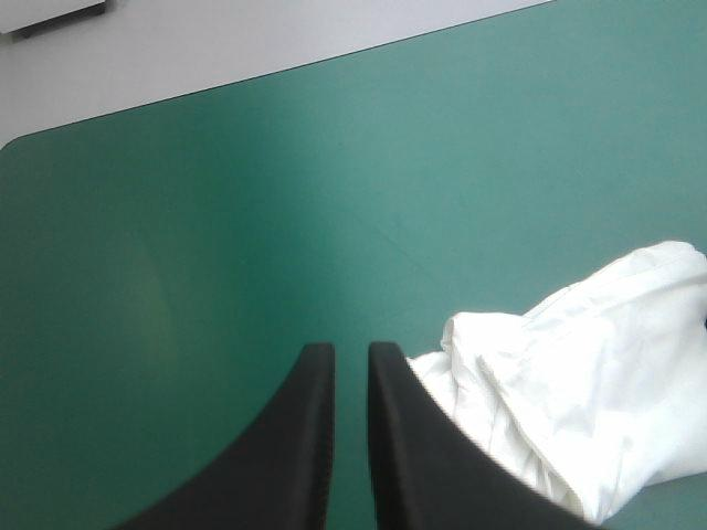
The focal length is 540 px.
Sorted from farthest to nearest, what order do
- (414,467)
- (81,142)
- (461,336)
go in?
(81,142)
(461,336)
(414,467)

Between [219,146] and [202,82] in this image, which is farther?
[202,82]

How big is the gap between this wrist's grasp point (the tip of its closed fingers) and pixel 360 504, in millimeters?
333

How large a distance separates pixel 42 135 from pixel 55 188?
0.276 feet

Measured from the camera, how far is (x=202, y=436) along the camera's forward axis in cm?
44.6

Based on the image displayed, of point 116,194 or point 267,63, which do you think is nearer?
point 116,194

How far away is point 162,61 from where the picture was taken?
185.1 cm

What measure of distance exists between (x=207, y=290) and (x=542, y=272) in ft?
0.998

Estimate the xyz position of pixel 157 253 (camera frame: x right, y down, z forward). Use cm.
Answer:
(-18.7, 1.5, 53.6)

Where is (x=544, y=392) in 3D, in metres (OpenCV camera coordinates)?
(0.150, 0.120, 0.424)

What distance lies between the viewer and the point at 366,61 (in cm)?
63.0

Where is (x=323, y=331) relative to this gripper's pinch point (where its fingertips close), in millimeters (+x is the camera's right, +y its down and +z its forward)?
(-24, 51, 358)

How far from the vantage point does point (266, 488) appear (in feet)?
0.217

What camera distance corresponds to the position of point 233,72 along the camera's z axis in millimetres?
1787

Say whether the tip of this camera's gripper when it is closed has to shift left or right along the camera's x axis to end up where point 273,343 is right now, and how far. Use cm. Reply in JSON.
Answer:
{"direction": "left", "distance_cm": 6.8}

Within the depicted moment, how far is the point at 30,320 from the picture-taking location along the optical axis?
1.695 ft

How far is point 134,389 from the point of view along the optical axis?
472 millimetres

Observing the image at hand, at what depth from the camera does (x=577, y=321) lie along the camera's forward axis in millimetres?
448

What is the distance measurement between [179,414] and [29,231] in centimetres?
26.7

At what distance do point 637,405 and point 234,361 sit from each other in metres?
0.322

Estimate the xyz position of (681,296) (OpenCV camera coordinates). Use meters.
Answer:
(0.270, 0.048, 0.449)

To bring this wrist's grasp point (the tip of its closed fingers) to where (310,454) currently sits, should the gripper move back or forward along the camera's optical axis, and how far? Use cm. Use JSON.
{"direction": "back", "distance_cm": 4.5}

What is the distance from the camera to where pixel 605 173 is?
1.712 feet

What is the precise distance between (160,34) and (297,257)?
1.685 meters

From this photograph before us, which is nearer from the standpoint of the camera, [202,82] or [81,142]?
[81,142]

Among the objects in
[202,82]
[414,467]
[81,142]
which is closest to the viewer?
[414,467]
